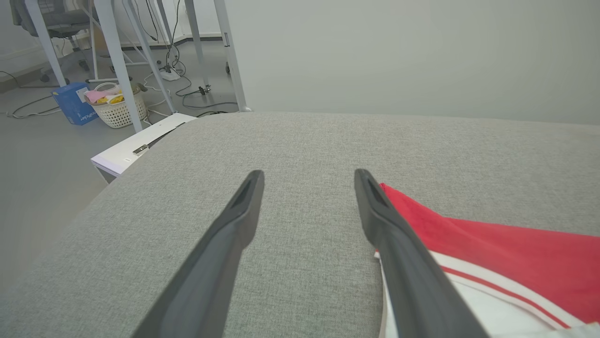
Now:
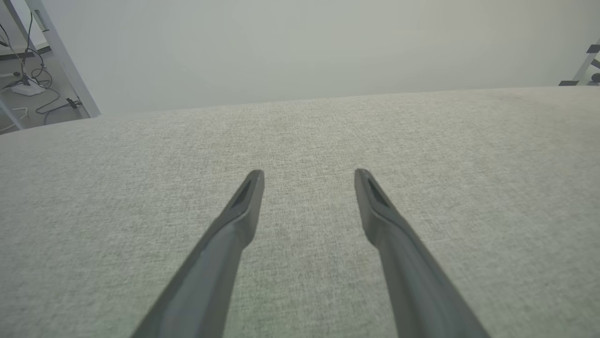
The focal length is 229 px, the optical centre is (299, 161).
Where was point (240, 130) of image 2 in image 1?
[371, 133]
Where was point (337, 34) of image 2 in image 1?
[439, 62]
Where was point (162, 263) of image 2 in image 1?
[352, 191]
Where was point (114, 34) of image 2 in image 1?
[269, 52]
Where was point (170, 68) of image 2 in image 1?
[300, 78]
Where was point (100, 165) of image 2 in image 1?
[298, 143]
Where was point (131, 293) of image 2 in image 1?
[341, 199]
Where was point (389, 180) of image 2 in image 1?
[471, 175]
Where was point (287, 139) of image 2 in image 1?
[404, 143]
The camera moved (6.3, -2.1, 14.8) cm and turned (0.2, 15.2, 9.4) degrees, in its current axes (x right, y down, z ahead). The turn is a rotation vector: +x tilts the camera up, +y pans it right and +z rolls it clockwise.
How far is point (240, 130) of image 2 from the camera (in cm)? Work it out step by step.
Same point in image 1: (371, 133)
Lens distortion: small
Corrected for the turn = (371, 133) rotated by (-0.2, -15.2, -9.4) degrees = (303, 129)
Shift in x = 303 - 240 = 63 px
Pixels from centre = 303 - 299 = 4 px
Depth = (focal length * move right - pixels from centre * move ahead) / shift = (229 * 6.3 - 4 * 14.8) / 63 = (1442.7 - 59.2) / 63 = 1383.5 / 63 = 22.0 cm
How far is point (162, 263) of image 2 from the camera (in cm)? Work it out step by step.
Same point in image 1: (352, 191)
Lens distortion: small
Corrected for the turn = (352, 191) rotated by (-0.2, -15.2, -9.4) degrees = (295, 187)
Shift in x = 295 - 162 = 133 px
Pixels from centre = 295 - 299 = -4 px
Depth = (focal length * move right - pixels from centre * move ahead) / shift = (229 * 6.3 - (-4) * 14.8) / 133 = (1442.7 - (-59.2)) / 133 = 1501.9 / 133 = 11.3 cm
